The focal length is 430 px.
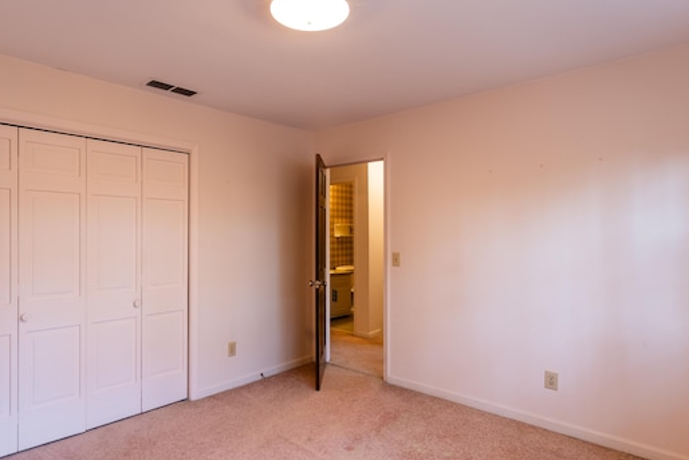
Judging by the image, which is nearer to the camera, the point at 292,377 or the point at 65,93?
the point at 65,93

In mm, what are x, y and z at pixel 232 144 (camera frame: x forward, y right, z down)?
(3681, -960, -731)

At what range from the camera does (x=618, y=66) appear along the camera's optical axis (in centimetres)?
271

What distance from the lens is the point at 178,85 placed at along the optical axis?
2980mm

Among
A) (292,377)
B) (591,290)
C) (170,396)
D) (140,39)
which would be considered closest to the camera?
(140,39)

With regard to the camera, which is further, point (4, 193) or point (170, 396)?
point (170, 396)

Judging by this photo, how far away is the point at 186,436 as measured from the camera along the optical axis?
8.93 ft

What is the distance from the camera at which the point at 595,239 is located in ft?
9.07

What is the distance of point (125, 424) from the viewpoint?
2.88 meters

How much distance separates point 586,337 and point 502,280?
63cm

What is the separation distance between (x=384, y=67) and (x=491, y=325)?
1.96 metres

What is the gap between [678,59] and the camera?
2528mm

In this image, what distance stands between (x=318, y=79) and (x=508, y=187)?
1.53 meters

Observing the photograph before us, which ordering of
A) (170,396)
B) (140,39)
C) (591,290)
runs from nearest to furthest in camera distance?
1. (140,39)
2. (591,290)
3. (170,396)

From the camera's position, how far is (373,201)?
5.52m

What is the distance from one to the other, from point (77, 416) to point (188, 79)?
92.2 inches

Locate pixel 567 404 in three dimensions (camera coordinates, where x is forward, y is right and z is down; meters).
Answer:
(2.85, 1.46, 1.14)

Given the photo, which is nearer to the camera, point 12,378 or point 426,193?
point 12,378

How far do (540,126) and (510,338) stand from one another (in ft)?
4.87

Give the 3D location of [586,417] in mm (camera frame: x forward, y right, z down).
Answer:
(2772, 1536, 1197)

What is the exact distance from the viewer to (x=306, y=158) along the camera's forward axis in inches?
172

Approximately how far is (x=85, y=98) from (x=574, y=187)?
3.23 metres

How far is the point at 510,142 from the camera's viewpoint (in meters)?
3.15
